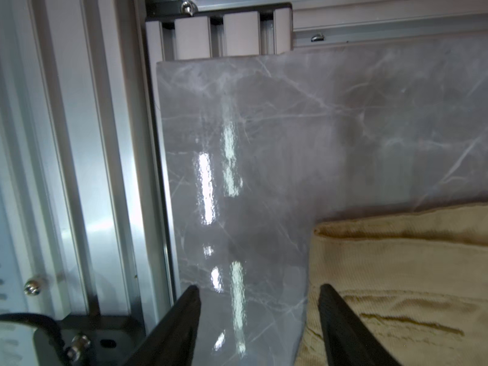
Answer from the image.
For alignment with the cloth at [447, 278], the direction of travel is right.
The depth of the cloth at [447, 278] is 0.11m.
